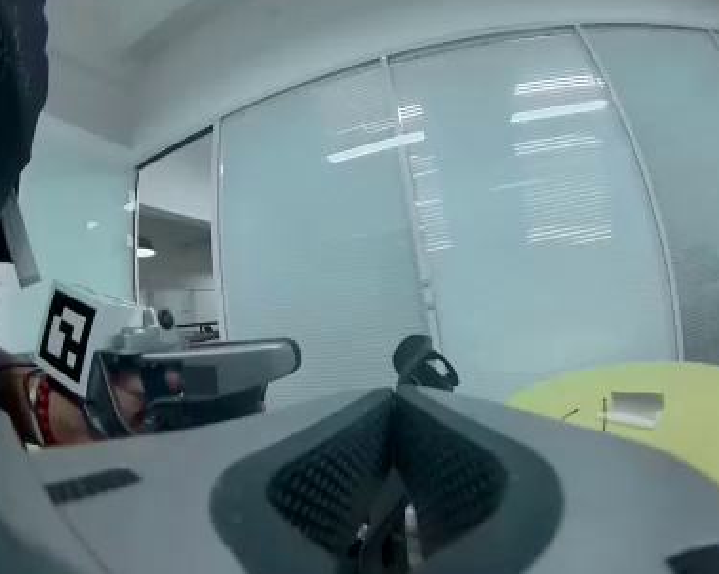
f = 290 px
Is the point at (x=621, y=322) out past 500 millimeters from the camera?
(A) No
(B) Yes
(B) Yes
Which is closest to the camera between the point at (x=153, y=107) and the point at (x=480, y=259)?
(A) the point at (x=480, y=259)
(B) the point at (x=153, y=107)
(A) the point at (x=480, y=259)
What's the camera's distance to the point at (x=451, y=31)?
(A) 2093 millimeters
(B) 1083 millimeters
(B) 1083 millimeters
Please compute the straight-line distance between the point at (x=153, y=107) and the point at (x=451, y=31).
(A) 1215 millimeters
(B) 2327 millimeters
(B) 2327 millimeters
